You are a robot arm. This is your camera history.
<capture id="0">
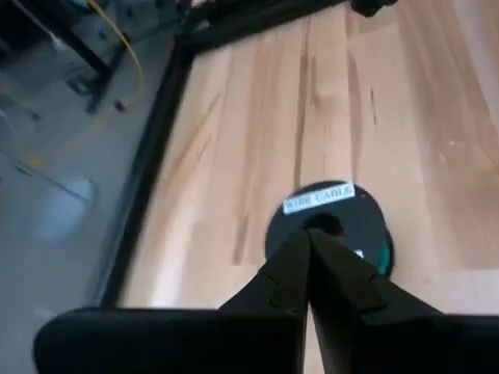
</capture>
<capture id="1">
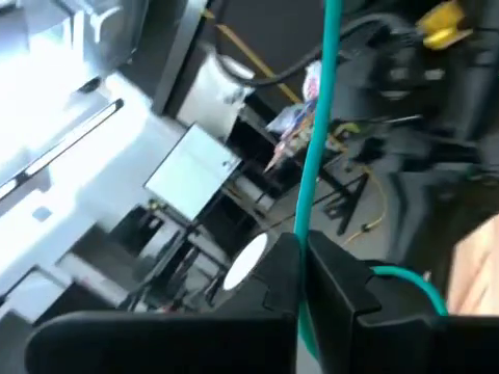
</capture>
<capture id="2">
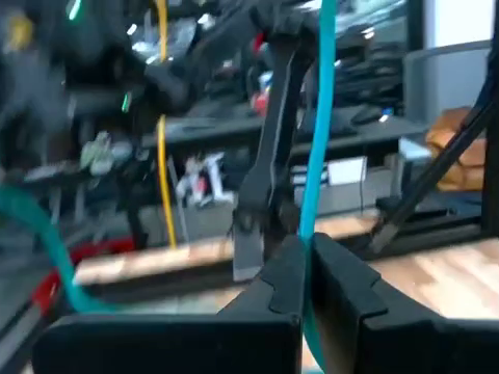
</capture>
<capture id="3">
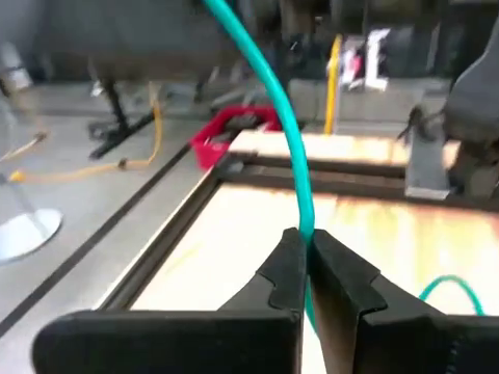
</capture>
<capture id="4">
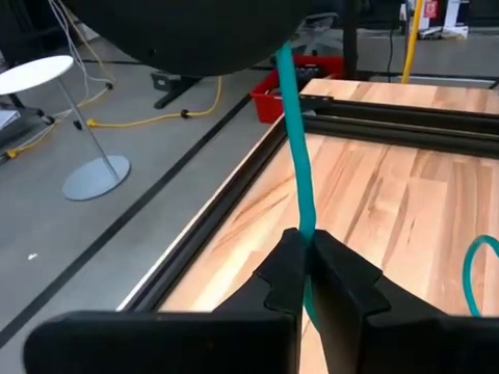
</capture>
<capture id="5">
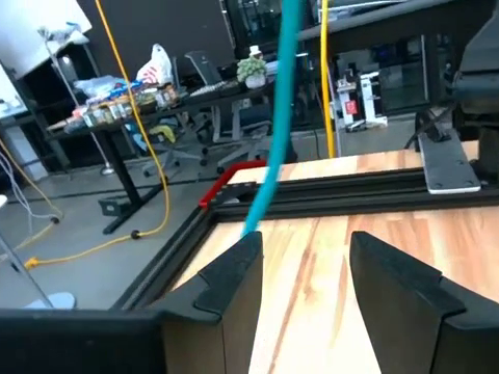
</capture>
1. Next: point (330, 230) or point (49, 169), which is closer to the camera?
Point (330, 230).
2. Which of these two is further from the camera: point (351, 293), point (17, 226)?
Point (17, 226).
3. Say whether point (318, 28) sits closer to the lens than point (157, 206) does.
Yes.
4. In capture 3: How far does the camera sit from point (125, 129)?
285.6 cm.
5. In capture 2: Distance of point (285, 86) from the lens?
48.5 cm.
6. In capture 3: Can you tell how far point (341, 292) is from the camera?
6.6 cm.
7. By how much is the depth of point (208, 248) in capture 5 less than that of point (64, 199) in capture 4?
156.3 cm.
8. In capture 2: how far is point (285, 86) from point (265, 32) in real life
7.7 cm.
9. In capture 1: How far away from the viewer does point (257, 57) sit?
377.3 cm.
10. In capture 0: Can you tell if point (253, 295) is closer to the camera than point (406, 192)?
Yes.
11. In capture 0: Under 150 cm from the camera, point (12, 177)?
No.
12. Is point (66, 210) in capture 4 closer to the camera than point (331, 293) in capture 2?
No.
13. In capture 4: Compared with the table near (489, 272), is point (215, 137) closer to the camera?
No.
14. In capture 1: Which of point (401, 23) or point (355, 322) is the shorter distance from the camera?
Point (355, 322).
